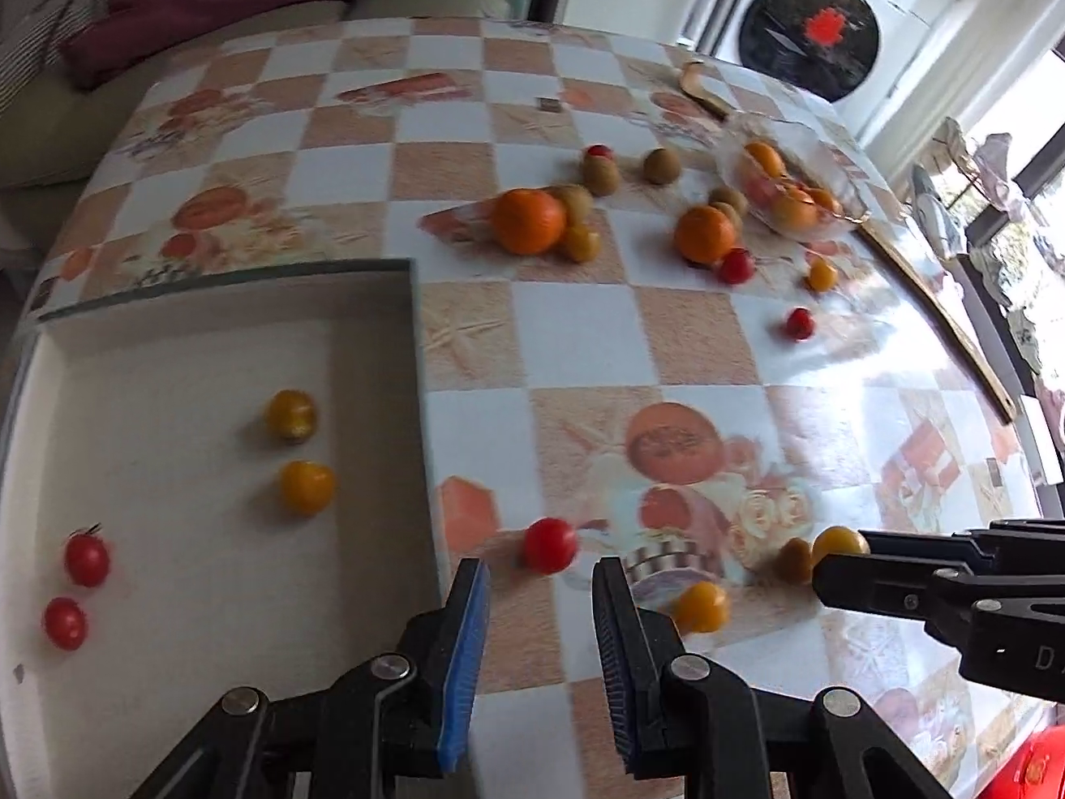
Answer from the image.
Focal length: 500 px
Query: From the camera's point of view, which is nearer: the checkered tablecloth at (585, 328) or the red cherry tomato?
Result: red cherry tomato
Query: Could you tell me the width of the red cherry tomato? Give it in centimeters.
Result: 2.0
